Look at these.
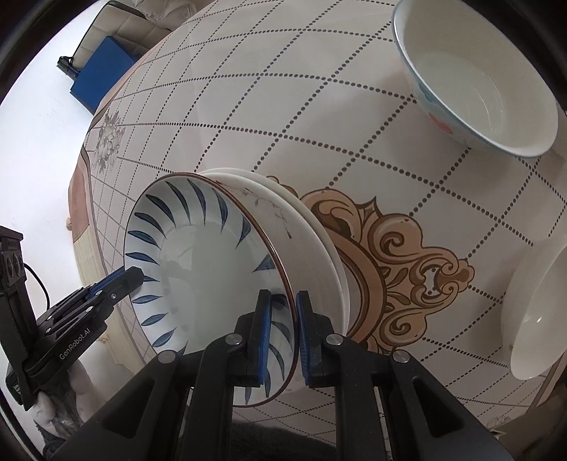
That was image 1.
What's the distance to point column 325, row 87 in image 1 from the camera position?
13.8 cm
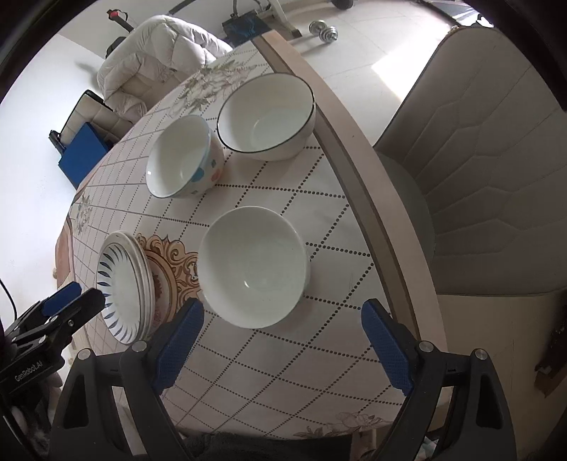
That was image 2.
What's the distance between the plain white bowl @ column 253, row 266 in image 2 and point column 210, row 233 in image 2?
5.9 cm
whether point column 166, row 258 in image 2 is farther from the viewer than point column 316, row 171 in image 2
yes
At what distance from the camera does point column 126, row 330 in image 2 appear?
30.0 cm
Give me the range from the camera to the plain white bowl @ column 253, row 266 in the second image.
23.7 cm
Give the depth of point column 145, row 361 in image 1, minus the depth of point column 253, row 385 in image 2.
15.7 cm
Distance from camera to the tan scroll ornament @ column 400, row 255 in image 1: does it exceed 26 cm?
no
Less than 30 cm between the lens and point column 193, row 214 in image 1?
yes
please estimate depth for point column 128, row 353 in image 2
6.1 cm
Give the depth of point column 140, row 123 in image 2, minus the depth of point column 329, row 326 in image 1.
29.6 cm
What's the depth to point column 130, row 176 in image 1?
26.3 cm
